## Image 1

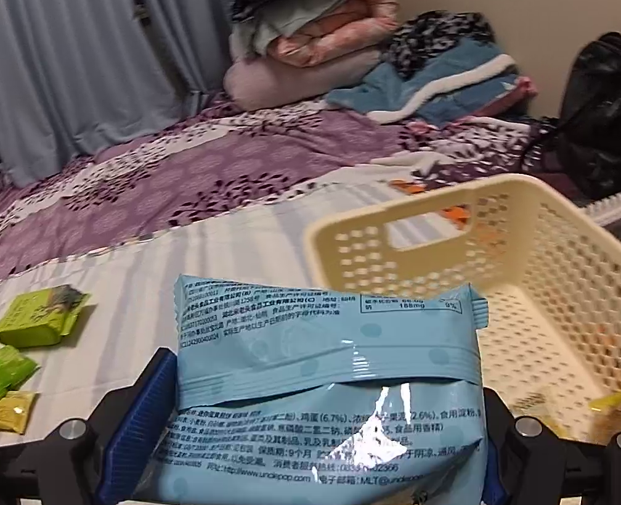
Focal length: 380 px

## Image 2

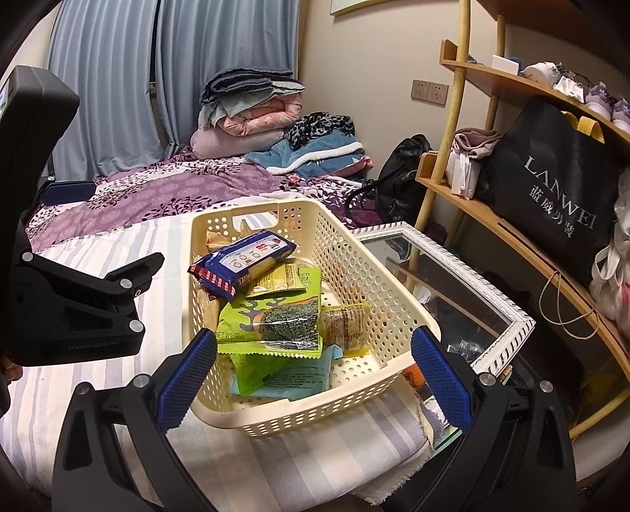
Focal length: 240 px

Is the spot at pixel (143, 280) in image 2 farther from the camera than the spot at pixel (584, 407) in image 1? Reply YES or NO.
NO
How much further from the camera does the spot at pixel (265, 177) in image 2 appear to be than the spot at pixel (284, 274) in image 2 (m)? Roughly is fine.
0.79
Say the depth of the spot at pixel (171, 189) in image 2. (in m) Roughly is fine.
0.89
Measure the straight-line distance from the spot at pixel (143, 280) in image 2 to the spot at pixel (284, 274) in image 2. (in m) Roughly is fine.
0.14
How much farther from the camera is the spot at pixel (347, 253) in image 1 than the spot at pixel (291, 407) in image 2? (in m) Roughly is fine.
0.15
